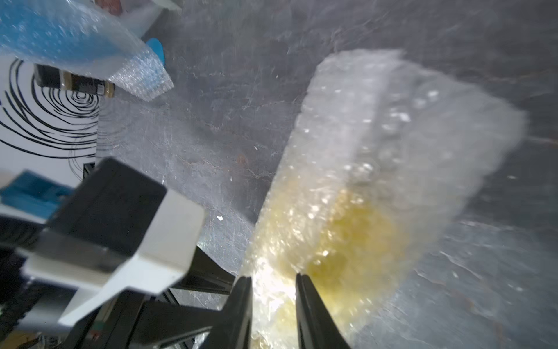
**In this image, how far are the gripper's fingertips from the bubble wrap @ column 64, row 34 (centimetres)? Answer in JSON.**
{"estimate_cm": 32.8}

